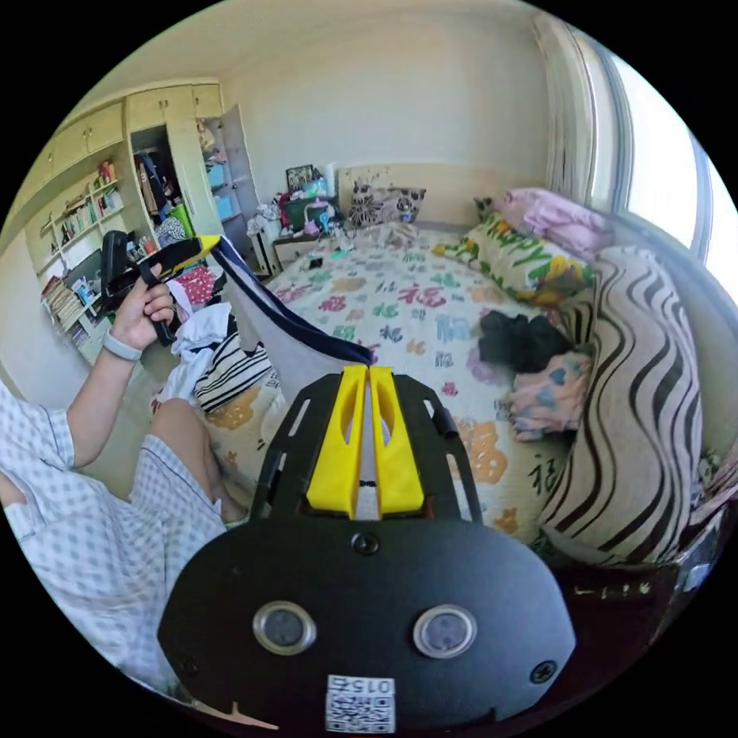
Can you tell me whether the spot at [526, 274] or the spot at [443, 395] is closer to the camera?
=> spot at [443, 395]
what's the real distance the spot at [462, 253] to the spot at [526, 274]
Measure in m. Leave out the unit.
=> 0.533
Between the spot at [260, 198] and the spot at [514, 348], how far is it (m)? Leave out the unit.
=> 2.953
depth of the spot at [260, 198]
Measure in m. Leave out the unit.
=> 2.003
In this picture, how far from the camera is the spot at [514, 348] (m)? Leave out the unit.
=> 0.627
